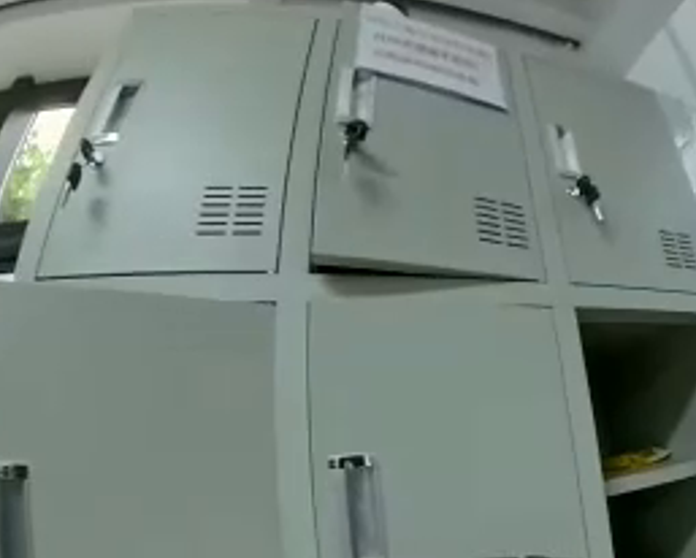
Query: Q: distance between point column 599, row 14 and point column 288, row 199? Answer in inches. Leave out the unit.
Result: 64.9
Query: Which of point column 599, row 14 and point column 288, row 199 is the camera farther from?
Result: point column 599, row 14
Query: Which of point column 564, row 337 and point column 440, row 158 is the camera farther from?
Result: point column 440, row 158
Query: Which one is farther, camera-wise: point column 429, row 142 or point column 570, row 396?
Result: point column 429, row 142
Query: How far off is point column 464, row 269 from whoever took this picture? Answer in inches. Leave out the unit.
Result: 16.8
